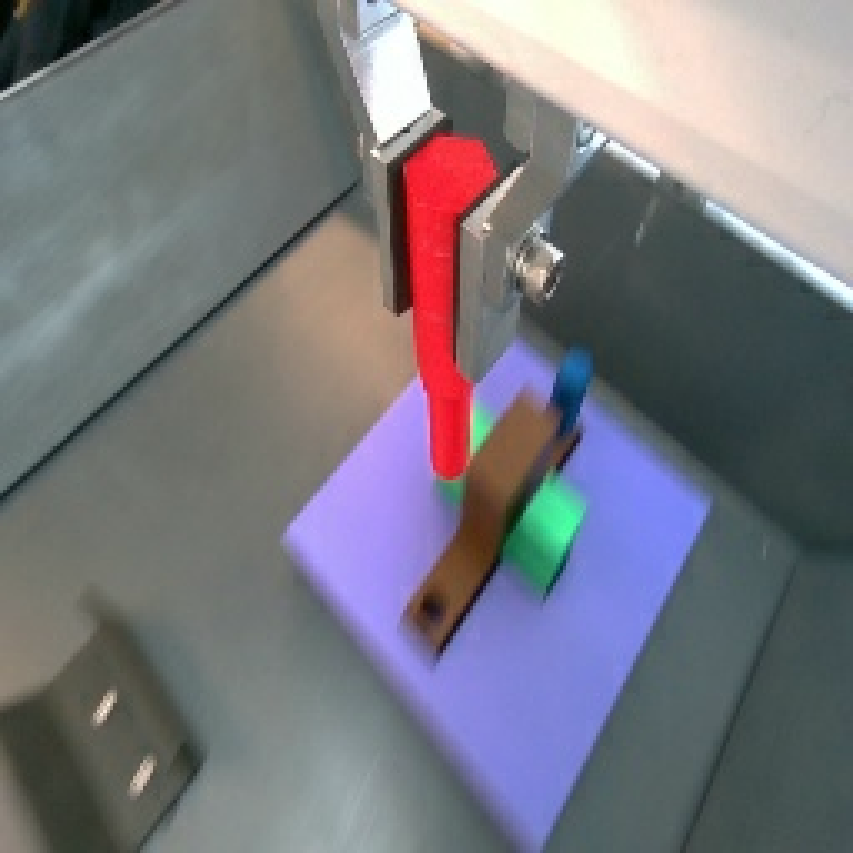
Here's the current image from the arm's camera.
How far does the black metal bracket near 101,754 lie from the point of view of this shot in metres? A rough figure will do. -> Roughly 0.36 m
